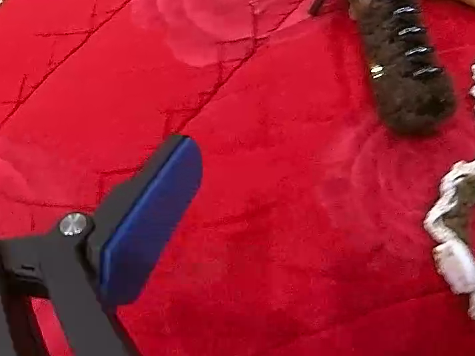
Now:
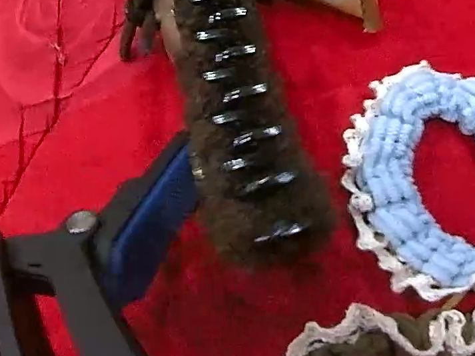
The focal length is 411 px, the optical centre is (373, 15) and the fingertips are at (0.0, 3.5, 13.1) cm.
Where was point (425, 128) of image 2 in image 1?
out of view
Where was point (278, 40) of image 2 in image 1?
[424, 14]
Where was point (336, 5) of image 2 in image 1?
out of view
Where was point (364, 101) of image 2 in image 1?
out of view
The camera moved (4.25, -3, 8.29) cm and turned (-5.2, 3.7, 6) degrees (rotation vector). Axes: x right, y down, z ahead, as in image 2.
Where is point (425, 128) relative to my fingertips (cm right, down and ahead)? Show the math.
In image 1: out of view, so can't triangulate
Depth by eye ≈ 11.4 cm
Right of the camera = (x - centre x) × depth / focal length = (425 - 373) × 11.4 / 411 = 1.4 cm
Down from the camera = (y - centre y) × depth / focal length = (128 - 15) × 11.4 / 411 = 3.1 cm
Offset = (right, down, depth) - fingertips = (1.4, 3.1, 11.4) - (0.0, 3.5, 13.1) = (1.4, -0.4, -1.7) cm
If I closed now, would that point be between the fingertips? yes
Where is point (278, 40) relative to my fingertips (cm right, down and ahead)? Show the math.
In image 1: (424, 14)
Lens distortion: small
With the camera's turn undone = (424, 14) rotated by (5.2, -3.7, -6) degrees = (395, -27)
Parallax in x = 395 - 278 = 117 px
Pixels from centre = 395 - 373 = 22 px
Depth = (focal length × move right - pixels from centre × move ahead) / parallax = (411 × 4.25 - 22 × 8.29) / 117 = (1746.75 - 182.38) / 117 = 1564.37 / 117 = 13.4 cm
Right of the camera = (x - centre x) × depth / focal length = (278 - 373) × 13.4 / 411 = -3.1 cm
Down from the camera = (y - centre y) × depth / focal length = (40 - 15) × 13.4 / 411 = 0.8 cm
Offset = (right, down, depth) - fingertips = (-3.1, 0.8, 13.4) - (0.0, 3.5, 13.1) = (-3.1, -2.7, 0.3) cm
If I closed now, would that point be between the fingertips? no
